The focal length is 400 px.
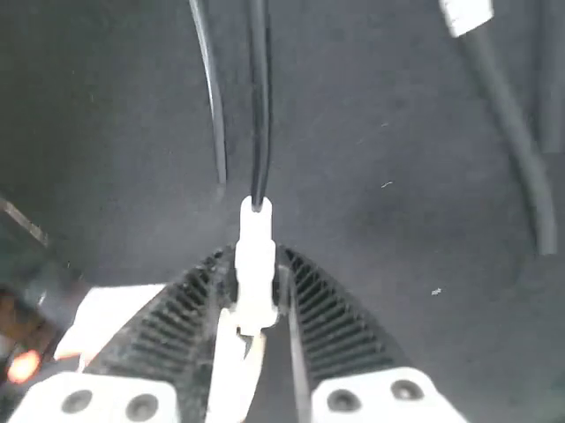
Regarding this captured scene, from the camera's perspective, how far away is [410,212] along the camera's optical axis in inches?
8.23

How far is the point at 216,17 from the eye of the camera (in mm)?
171

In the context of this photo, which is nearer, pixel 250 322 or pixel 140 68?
pixel 250 322

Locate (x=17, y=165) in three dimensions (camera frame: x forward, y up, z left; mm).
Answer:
(202, 20, 131)

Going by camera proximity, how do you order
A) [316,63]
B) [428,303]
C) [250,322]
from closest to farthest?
1. [250,322]
2. [316,63]
3. [428,303]

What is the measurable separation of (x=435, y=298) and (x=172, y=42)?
7.62 inches

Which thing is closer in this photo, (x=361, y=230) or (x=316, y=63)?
(x=316, y=63)

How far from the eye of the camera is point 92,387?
0.07 m

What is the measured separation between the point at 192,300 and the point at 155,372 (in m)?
0.03

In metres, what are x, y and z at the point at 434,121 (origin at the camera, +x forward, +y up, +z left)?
(0.188, 0.039, -0.073)

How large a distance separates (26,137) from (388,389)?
199 millimetres

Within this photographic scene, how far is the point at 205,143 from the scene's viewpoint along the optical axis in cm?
19.5

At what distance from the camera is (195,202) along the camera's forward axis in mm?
209

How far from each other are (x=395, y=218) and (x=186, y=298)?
13.8 centimetres

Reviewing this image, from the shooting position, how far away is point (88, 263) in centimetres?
22.8

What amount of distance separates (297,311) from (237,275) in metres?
0.03

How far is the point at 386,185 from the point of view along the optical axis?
203mm

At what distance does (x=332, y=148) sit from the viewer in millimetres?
195

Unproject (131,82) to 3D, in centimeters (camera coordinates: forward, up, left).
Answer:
(18.3, 5.6, 6.7)

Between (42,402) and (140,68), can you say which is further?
(140,68)

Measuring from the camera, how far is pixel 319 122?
189 mm

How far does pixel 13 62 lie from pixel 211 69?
0.293 ft

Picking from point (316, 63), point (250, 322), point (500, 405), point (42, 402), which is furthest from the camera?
point (500, 405)
